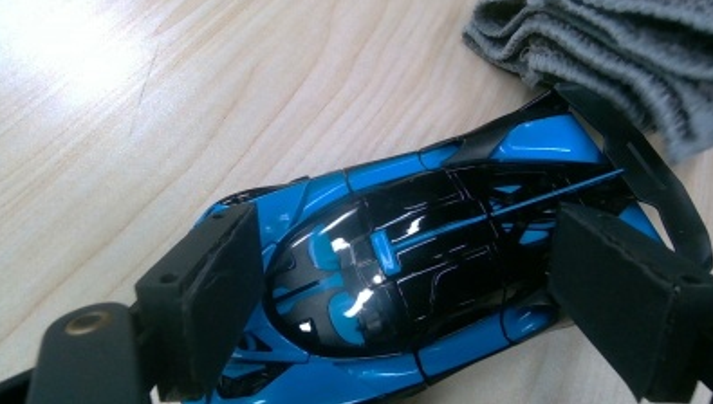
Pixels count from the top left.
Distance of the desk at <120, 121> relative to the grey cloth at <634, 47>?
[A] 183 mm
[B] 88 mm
A

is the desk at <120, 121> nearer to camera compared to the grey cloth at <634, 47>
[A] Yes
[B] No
B

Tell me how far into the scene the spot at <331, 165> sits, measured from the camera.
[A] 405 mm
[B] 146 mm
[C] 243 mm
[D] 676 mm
B

